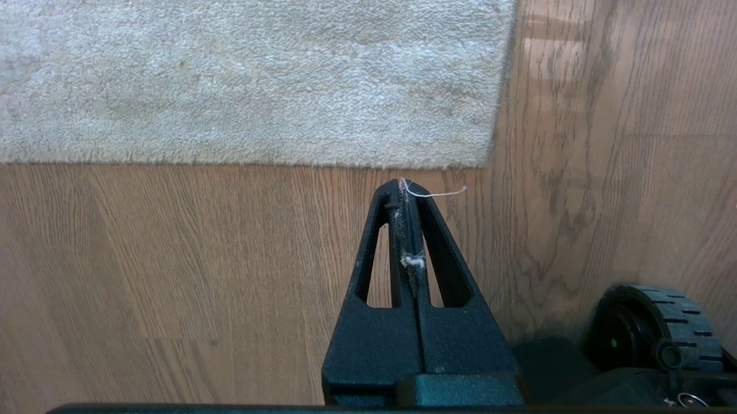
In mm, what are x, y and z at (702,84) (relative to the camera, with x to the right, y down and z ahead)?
(356, -139, 390)

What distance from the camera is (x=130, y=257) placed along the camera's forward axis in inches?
20.76

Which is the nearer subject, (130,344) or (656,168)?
(656,168)

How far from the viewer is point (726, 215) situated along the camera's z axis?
1.479 feet

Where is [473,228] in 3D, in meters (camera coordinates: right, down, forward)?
(0.135, 0.018, 0.475)

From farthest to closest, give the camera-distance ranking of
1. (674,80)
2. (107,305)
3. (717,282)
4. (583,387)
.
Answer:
(107,305) → (717,282) → (674,80) → (583,387)

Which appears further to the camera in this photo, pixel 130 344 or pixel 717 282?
pixel 130 344

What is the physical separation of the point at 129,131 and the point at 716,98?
0.66 m

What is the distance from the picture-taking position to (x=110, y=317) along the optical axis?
578mm

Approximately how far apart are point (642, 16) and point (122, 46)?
53.9 centimetres

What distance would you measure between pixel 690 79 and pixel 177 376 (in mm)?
812

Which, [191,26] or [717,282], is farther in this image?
[717,282]

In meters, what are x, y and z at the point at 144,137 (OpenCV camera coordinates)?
(-0.263, -0.092, 0.436)

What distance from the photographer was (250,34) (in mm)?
383

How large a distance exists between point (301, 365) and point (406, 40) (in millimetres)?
489

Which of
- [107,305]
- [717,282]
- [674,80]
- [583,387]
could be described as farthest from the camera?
[107,305]

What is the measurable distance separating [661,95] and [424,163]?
0.869 feet

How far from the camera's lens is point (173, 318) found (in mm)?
568

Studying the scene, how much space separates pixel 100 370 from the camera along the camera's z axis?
0.62 meters

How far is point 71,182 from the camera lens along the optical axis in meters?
0.48

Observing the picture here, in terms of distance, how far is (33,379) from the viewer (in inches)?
25.16

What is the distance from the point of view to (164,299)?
1.817 ft

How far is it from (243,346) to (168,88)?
0.39 m
